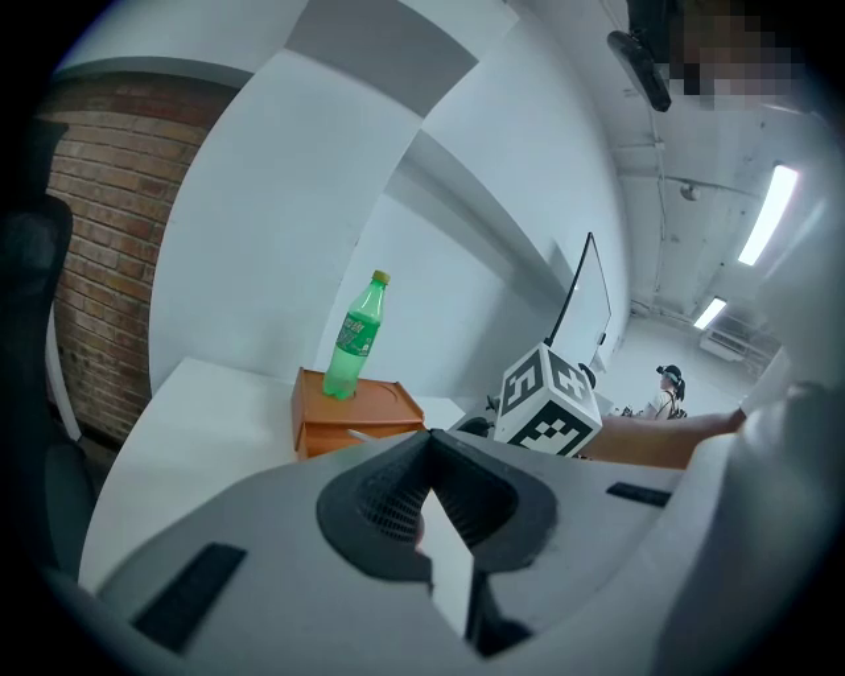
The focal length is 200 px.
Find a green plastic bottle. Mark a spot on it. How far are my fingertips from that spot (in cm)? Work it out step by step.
Where the fingertips would meet: at (437, 427), depth ~ 11.0 cm
Green plastic bottle: at (362, 322), depth ~ 30.9 cm
Ahead = object depth - fingertip depth = 30.9 - 11.0 = 19.9 cm
Right of the fingertips ~ -10.6 cm
Down from the fingertips ~ -7.5 cm
Distance = sqrt(ahead**2 + right**2 + down**2) = sqrt(19.9**2 + (-10.6)**2 + (-7.5)**2) = 23.8 cm
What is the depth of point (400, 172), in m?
0.53
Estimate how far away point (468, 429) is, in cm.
23.1
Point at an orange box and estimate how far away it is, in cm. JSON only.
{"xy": [379, 409], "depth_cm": 37.1}
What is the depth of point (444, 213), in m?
0.66
